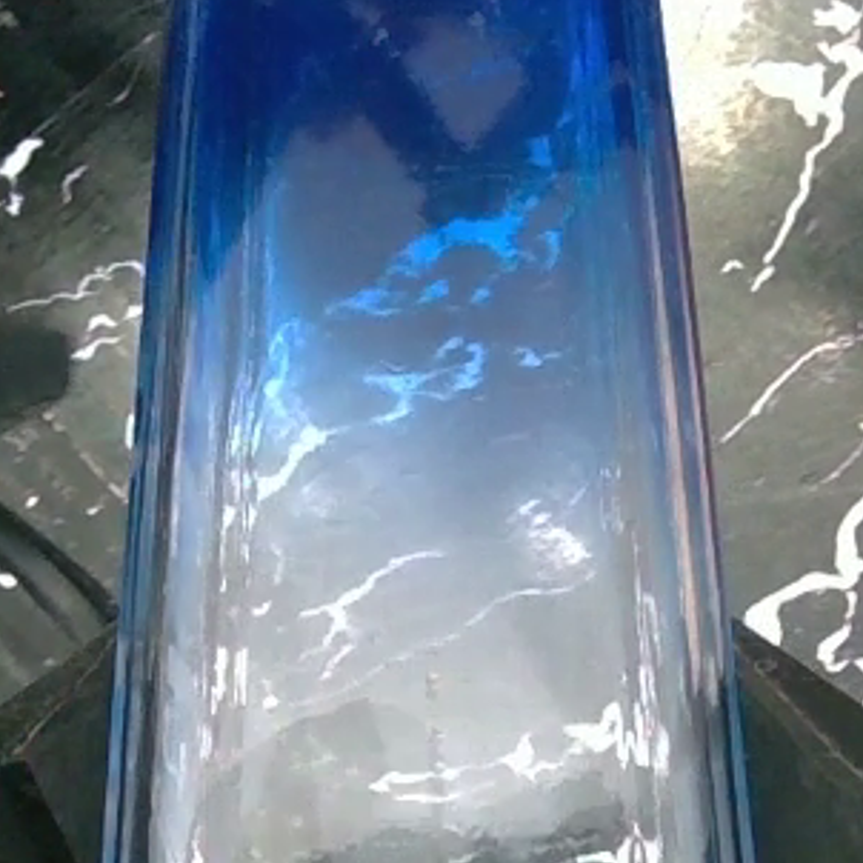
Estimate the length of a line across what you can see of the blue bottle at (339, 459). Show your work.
Actual size: about 5.7 cm
Opposite edges: (139, 448), (707, 482)
Size in pixels = sqrt((707 - 139)^2 + (482 - 448)^2) = 569 px
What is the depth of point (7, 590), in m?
0.327
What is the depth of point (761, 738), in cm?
11.1
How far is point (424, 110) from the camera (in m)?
0.137
